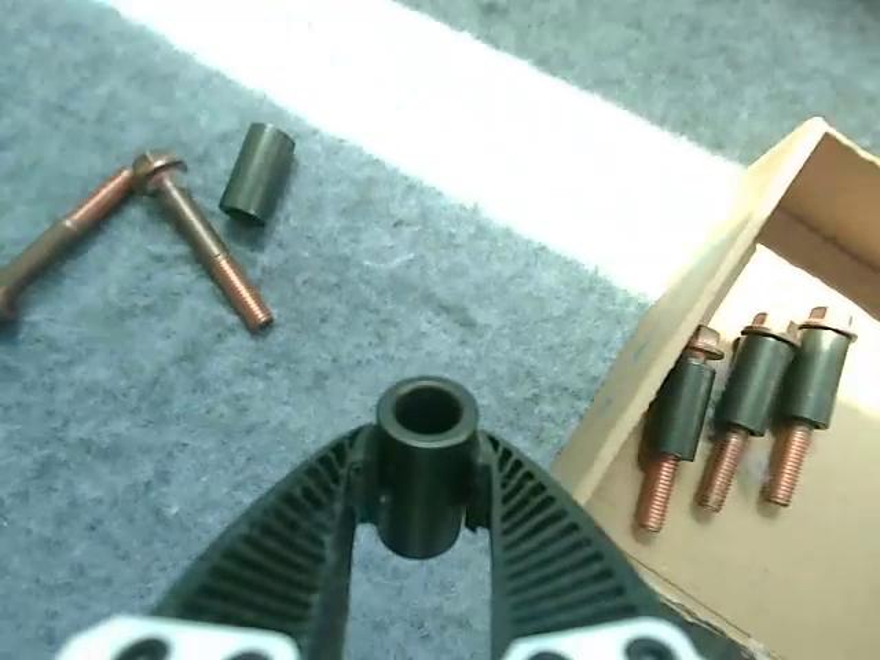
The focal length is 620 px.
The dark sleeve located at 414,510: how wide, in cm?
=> 1.9 cm
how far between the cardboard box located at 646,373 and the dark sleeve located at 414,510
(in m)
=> 0.099 m
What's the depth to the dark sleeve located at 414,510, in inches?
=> 4.8 in
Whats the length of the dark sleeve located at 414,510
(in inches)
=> 1.5 in
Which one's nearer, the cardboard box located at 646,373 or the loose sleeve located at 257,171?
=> the cardboard box
